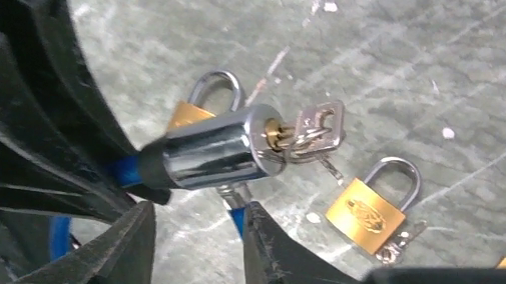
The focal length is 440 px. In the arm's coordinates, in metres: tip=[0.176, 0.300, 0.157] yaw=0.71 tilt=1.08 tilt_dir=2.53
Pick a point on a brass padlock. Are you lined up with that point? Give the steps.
Brass padlock: at (187, 112)
Where the gripper would land if lowered vertically: (305, 218)
Gap right in the picture ~ -0.078 m
Gap up in the picture ~ 0.076 m
Picture right, in the arm's axes = (cos(yaw), sin(yaw)) = (cos(0.71), sin(0.71)) = (0.758, 0.652)
Picture up, in the arm's axes = (-sin(yaw), cos(yaw)) = (-0.652, 0.758)
Move = gap right * picture right + gap up * picture up = -0.078 * (0.758, 0.652) + 0.076 * (-0.652, 0.758) = (-0.109, 0.007) m
Goal = tip + move = (0.176, 0.300) + (-0.109, 0.007) = (0.067, 0.307) m
Length of the move = sqrt((-0.109)**2 + 0.007**2) = 0.109 m
Lined up (within 0.02 m)? 0.109 >= 0.02, so no
